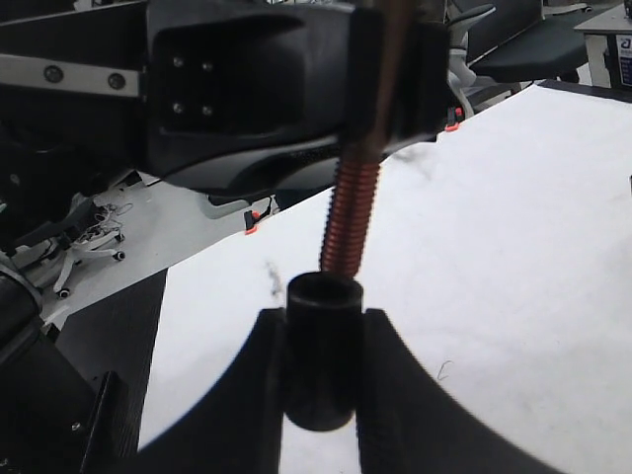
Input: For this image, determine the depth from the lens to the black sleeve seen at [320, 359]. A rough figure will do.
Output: Approx. 10 cm.
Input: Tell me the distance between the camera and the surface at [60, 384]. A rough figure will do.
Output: Approx. 44 cm.
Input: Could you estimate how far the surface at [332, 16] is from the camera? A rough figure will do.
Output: Approx. 9 cm.
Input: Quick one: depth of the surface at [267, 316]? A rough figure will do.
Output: Approx. 11 cm.
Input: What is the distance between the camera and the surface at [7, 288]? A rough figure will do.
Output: Approx. 43 cm.
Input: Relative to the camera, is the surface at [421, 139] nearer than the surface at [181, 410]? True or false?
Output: True.
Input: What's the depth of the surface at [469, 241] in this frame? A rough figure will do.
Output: Approx. 46 cm.
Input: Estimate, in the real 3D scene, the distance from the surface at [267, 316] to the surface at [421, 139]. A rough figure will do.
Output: Approx. 5 cm.
